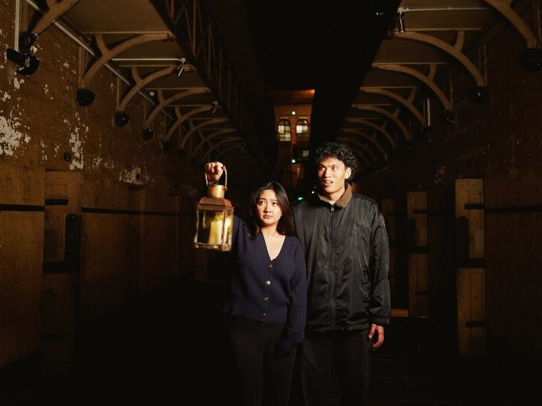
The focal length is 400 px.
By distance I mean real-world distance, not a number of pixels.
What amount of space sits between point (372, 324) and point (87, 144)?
457 centimetres

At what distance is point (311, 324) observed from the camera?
257 cm

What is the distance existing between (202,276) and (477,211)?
6.97m

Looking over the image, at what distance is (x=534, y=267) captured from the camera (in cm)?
382

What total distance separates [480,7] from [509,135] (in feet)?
4.48

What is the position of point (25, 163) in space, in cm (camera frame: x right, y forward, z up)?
(-247, 412, 40)

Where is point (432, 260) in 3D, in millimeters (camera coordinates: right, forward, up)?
(2650, 6568, -951)

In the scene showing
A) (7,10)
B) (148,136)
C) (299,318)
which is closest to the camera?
(299,318)

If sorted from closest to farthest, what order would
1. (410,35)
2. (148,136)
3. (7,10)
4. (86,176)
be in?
1. (7,10)
2. (410,35)
3. (86,176)
4. (148,136)

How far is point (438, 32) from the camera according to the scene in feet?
15.9

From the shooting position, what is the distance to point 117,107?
6.32m

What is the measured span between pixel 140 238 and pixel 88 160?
8.77 ft

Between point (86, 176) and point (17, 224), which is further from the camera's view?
point (86, 176)

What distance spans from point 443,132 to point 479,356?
3283mm

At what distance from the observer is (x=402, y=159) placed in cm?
852

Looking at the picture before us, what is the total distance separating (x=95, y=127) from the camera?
573cm

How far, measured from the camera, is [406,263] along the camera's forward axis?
25.9ft

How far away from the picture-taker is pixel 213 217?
6.09ft

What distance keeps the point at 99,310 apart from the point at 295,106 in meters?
28.0

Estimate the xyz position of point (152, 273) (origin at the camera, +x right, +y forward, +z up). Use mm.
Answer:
(-2474, 8557, -1467)

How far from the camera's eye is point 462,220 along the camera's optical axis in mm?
4772

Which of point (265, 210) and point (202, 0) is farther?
point (202, 0)

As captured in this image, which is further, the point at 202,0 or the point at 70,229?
the point at 202,0
